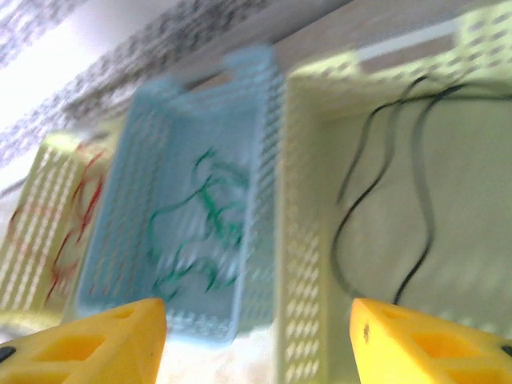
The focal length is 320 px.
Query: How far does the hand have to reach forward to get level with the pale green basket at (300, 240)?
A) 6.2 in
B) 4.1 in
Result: A
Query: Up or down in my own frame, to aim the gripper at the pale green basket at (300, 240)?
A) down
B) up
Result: A
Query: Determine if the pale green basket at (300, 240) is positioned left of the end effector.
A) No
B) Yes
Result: A
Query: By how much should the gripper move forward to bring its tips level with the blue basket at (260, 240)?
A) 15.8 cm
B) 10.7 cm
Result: A
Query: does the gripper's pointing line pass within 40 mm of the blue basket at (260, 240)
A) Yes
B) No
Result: B
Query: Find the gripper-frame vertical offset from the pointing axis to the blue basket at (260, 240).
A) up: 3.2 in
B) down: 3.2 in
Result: B
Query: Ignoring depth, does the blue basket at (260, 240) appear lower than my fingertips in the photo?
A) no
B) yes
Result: A
